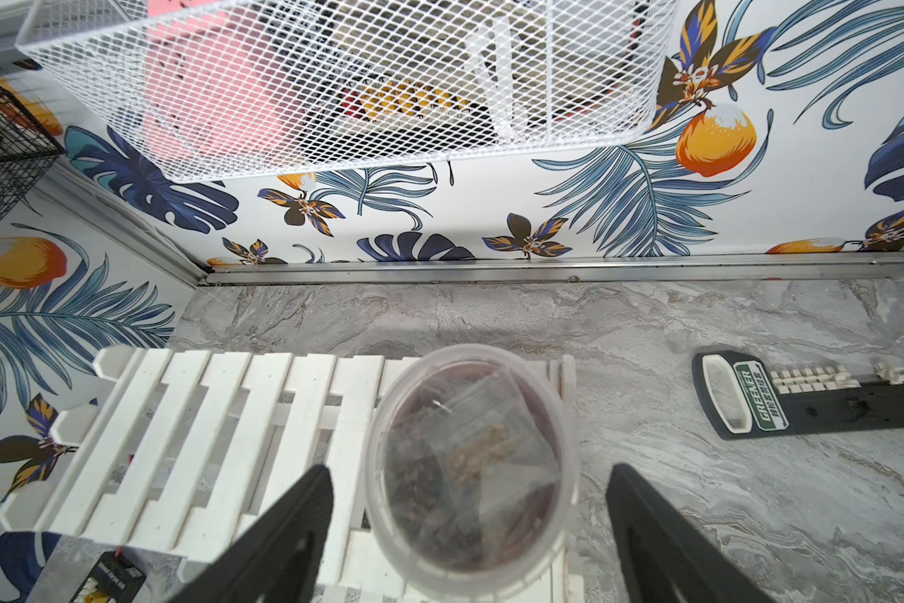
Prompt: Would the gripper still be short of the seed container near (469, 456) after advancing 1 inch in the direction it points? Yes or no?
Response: no

